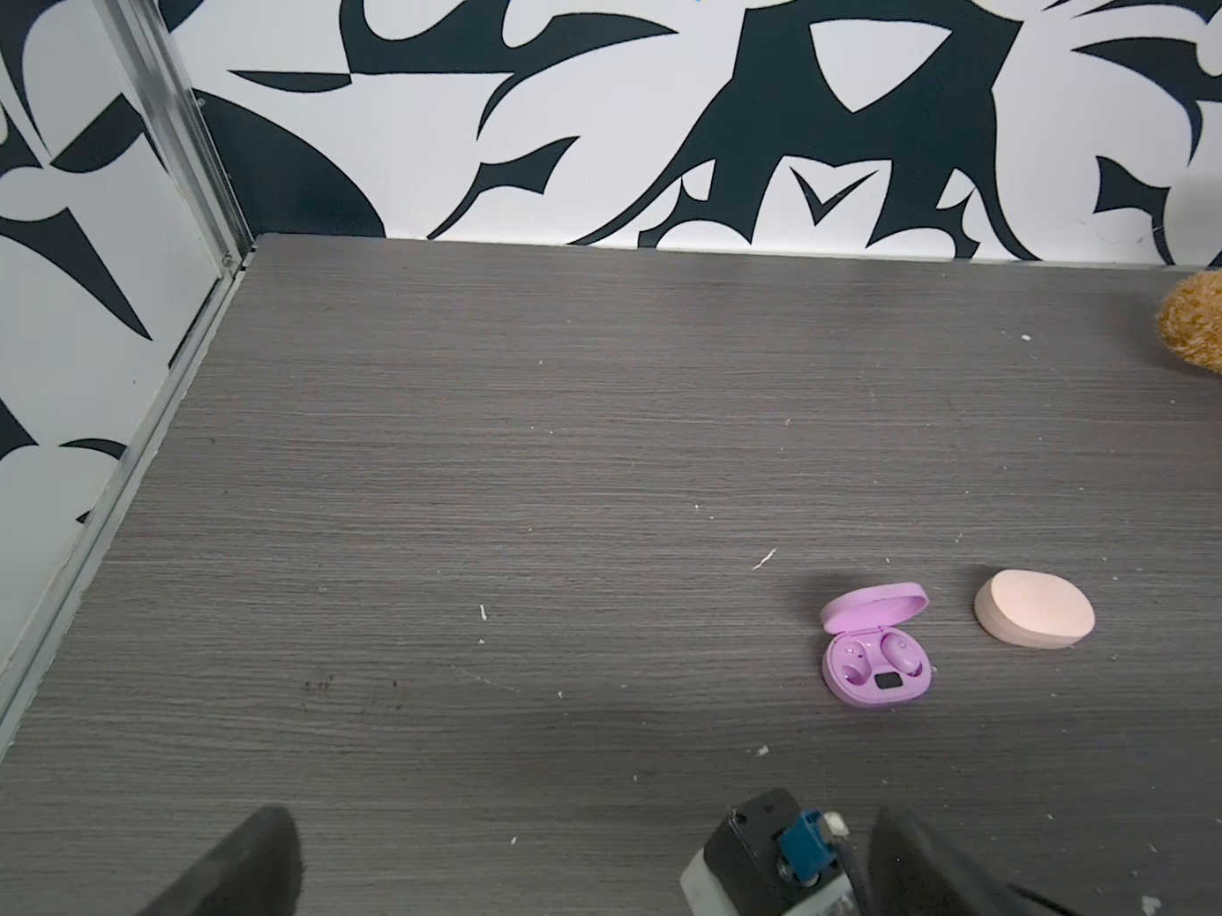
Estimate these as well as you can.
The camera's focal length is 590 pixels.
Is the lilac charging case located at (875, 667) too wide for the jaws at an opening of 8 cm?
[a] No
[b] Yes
a
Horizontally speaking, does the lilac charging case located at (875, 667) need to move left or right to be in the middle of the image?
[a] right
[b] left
b
